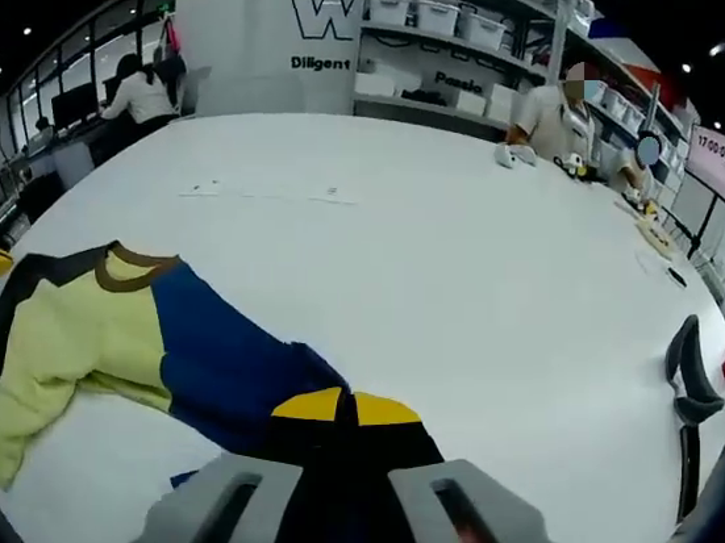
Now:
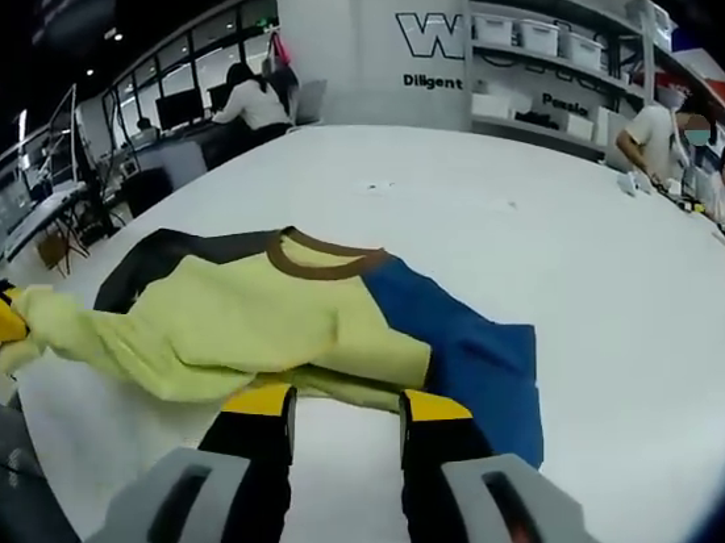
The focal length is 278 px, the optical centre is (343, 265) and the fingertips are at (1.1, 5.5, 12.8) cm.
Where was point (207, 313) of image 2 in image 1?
[45, 331]
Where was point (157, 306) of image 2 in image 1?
[18, 328]
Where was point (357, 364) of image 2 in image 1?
[119, 368]
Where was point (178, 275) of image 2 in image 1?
[34, 299]
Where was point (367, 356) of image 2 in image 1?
[121, 361]
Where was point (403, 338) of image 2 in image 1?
[157, 342]
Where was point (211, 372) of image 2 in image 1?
[49, 387]
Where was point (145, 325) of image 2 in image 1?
[12, 346]
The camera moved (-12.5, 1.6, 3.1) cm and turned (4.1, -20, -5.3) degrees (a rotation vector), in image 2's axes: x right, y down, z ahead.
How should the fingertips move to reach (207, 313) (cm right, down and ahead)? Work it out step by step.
Match in image 1: (45, 331)
Lens distortion: too large to triangulate
Estimated depth ~ 20.9 cm
Right of the camera ~ -11.3 cm
Down from the camera ~ 4.0 cm
Offset = (right, down, depth) - fingertips = (-11.3, 4.0, 20.9) - (1.1, 5.5, 12.8) = (-12.4, -1.5, 8.1) cm
Between the fingers? no
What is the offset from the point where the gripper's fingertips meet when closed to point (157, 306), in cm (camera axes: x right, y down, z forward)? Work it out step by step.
Match in image 1: (18, 328)
Lens distortion: too large to triangulate
Estimated depth ~ 21.5 cm
Right of the camera ~ -17.3 cm
Down from the camera ~ 3.9 cm
Offset = (right, down, depth) - fingertips = (-17.3, 3.9, 21.5) - (1.1, 5.5, 12.8) = (-18.4, -1.6, 8.7) cm
Between the fingers? no
